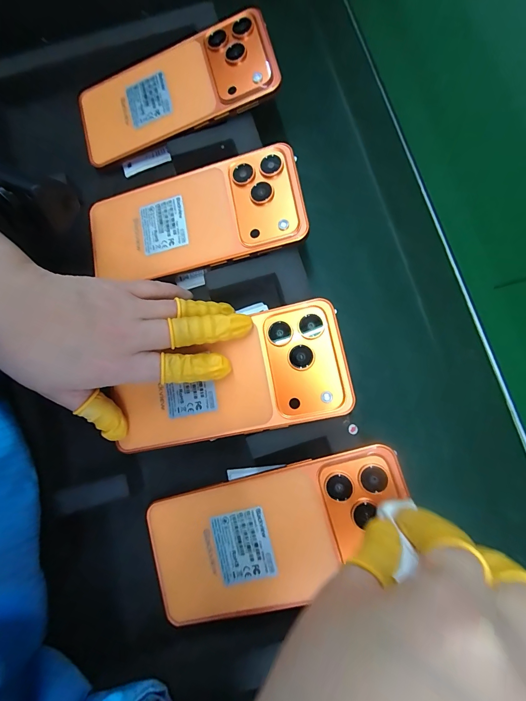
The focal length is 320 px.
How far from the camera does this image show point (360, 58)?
11.36 inches

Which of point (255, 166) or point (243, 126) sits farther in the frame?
point (243, 126)

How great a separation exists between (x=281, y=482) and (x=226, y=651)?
10.8cm

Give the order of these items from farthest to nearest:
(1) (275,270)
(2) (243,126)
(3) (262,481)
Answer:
(2) (243,126) → (1) (275,270) → (3) (262,481)

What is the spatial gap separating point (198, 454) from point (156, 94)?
11.10 inches

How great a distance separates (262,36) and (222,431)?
292 millimetres

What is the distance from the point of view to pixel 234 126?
9.79 inches

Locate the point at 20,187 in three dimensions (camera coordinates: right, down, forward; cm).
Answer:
(-14.8, -10.0, 19.5)

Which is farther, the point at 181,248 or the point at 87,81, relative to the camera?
the point at 87,81

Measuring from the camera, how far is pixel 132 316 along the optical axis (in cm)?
19.2

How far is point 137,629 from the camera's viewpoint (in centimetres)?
20.2

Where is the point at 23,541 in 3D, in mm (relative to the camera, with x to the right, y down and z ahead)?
(-124, 99, 165)

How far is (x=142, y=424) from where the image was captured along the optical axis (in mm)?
218

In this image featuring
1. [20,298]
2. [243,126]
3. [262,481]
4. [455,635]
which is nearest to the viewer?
[455,635]

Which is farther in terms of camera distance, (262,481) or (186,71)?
(186,71)

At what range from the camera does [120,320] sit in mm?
186

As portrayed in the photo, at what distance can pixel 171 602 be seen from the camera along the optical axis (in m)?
0.200

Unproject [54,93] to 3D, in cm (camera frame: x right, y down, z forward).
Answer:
(-17.8, -21.9, 27.2)

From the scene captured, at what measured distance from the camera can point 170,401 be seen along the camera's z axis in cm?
21.7

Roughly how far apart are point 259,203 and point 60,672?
11.87 inches

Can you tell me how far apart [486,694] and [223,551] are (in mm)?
150

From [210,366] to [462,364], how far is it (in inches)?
7.51

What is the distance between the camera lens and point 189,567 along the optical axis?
0.203 metres
